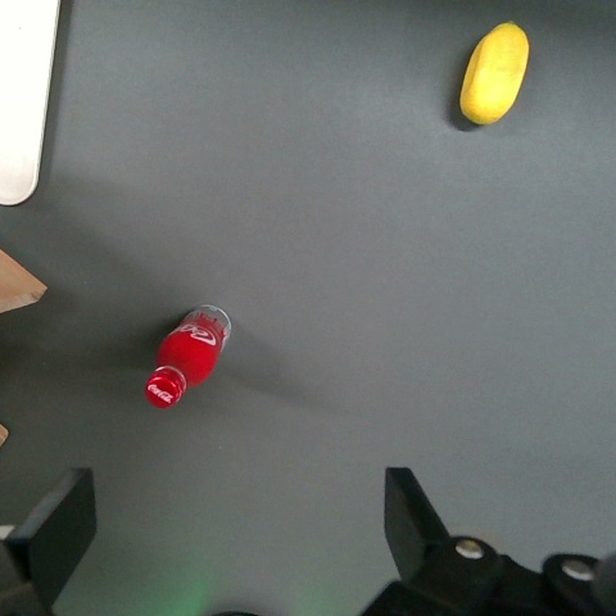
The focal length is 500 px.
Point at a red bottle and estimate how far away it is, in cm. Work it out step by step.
Position in the image: (189, 352)
Opposite edges: (166, 337), (207, 376)
Span in the image = √((207 - 166)² + (376 - 337)²) = 57 px
True span ≈ 5.1 cm
Distance from the camera = focal length · true span / span in the image = 500 · 5.1 / 57 = 44.7 cm
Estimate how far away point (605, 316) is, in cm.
53.7
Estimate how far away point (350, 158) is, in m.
0.513
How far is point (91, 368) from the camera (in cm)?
58.4
